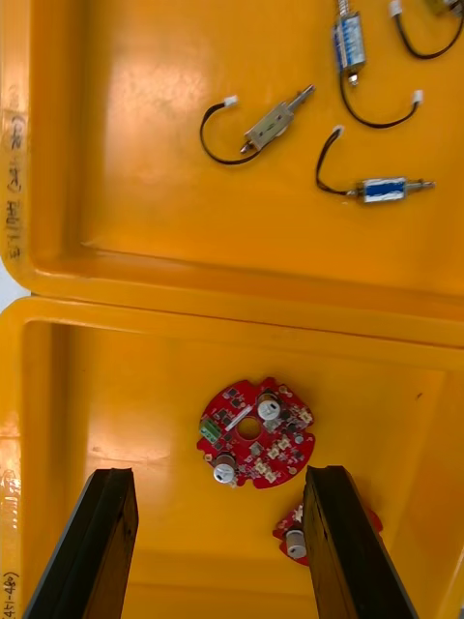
Input: How broad is the red circuit board seen at 279,450?
Output: Around 9.1 cm, I'd say.
Input: Measure the straight-line distance from the red circuit board seen at 279,450 to the smooth yellow bin seen at 68,392.
Output: It comes to 17.4 cm.
